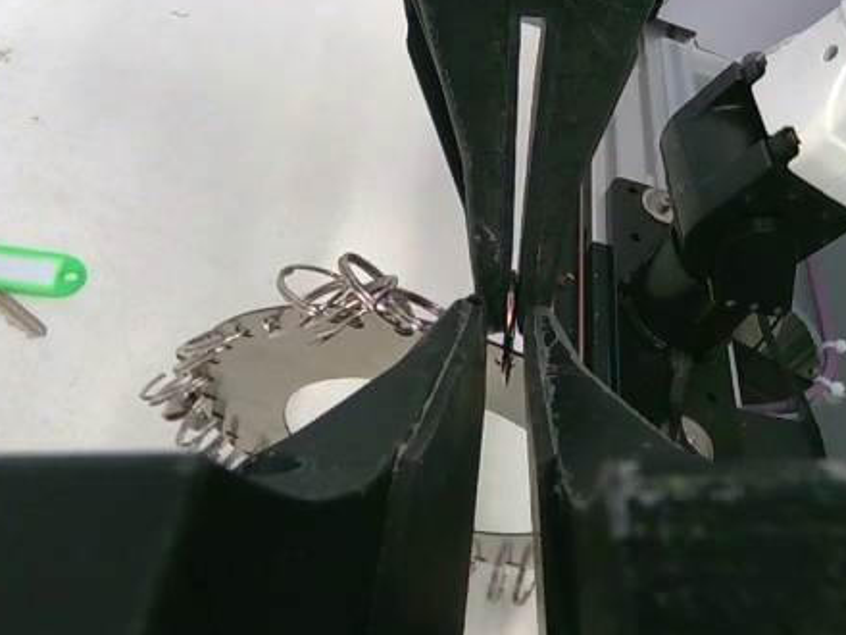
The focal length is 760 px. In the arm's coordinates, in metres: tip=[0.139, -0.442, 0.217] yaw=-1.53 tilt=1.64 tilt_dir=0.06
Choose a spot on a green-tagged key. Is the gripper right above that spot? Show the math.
Green-tagged key: pixel (16, 270)
Where the gripper would land: (344, 615)
Gap right in the picture ≈ -0.165 m
Gap up in the picture ≈ 0.118 m
Picture right, in the arm's axes = (cos(yaw), sin(yaw)) = (cos(-1.53), sin(-1.53)) = (0.041, -0.999)
Picture up, in the arm's axes = (-sin(yaw), cos(yaw)) = (0.999, 0.041)
Move = gap right * picture right + gap up * picture up = -0.165 * (0.041, -0.999) + 0.118 * (0.999, 0.041) = (0.111, 0.170) m
Goal = tip + move = (0.139, -0.442) + (0.111, 0.170) = (0.250, -0.272) m
Length of the move = sqrt(0.111^2 + 0.170^2) = 0.203 m
Lined up (within 0.02 m)? 0.203 >= 0.02, so no
